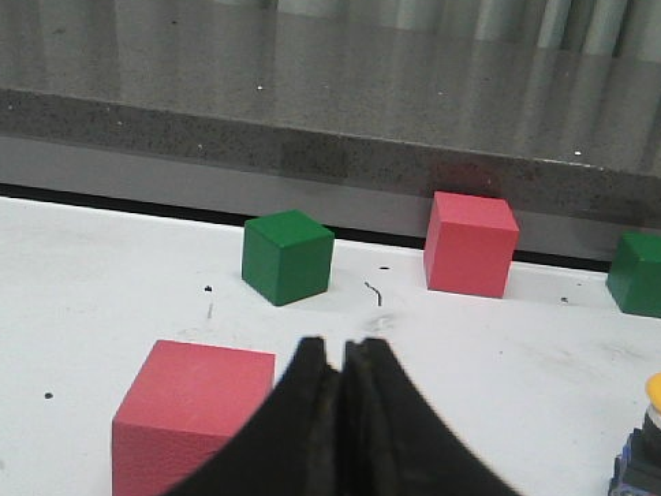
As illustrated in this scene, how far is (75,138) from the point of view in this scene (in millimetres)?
569

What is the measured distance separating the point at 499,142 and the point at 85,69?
38.7cm

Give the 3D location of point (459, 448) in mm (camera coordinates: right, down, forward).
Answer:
(16, 25, 84)

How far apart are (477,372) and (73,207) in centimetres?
36.9

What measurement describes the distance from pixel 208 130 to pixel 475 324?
266 mm

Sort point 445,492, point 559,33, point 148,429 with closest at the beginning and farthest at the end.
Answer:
point 445,492 < point 148,429 < point 559,33

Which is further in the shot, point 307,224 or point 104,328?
point 307,224

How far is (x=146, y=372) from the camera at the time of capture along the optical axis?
0.308 meters

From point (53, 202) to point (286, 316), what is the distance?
0.842 feet

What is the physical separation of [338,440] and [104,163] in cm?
52.8

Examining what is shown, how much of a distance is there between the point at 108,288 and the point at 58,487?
0.180m

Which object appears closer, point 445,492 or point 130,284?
point 445,492

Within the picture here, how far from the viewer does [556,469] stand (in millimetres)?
363

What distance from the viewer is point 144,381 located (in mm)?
302

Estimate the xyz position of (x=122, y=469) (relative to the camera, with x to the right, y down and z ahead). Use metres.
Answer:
(-0.087, 0.092, 0.286)

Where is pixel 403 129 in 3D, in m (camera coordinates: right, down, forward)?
(0.064, -0.104, 0.581)

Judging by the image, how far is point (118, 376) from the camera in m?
0.396

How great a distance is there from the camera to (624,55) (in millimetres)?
1121

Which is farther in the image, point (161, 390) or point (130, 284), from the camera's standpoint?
point (130, 284)

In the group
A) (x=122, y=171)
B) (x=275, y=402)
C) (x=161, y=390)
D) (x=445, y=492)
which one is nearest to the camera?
(x=445, y=492)

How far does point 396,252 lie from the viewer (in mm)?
575

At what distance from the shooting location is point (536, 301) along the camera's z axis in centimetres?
52.7

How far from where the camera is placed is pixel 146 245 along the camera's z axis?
53.9cm
